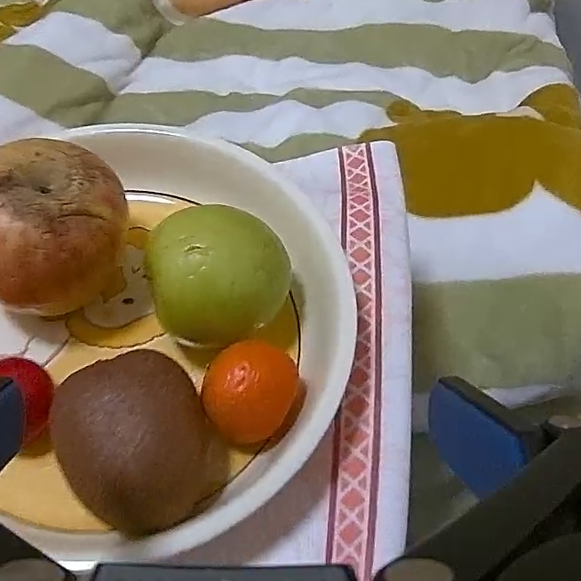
**Question:** Printing this photo line by line beginning at the top, would the kiwi start printing earlier than the green apple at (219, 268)?
**Answer:** No

**Question:** If this picture were projected onto a translucent screen, which side would the cream plate at (165, 168) be on for someone watching from behind it: left or right?
**Answer:** Right

